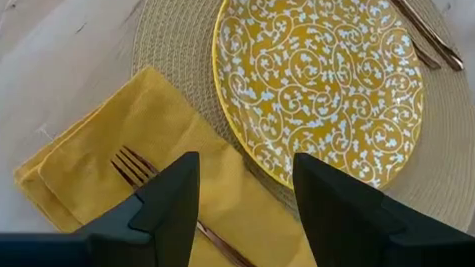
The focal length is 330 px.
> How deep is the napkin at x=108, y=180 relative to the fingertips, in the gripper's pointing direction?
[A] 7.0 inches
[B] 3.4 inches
[B]
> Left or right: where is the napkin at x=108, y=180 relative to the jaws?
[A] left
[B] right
[A]
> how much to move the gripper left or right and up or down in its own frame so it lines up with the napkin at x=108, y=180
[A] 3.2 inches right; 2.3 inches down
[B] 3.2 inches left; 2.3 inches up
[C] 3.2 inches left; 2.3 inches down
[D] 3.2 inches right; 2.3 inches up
[C]
